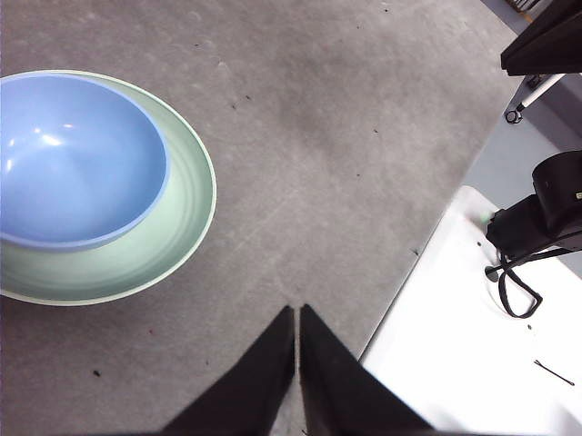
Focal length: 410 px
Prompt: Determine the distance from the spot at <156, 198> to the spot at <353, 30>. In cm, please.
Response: about 42.5 centimetres

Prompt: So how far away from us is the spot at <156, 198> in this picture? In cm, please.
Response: about 30.6 centimetres

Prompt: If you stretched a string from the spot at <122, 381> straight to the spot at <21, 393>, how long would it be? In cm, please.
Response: about 5.9 centimetres

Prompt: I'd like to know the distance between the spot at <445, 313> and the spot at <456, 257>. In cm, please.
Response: about 7.3 centimetres

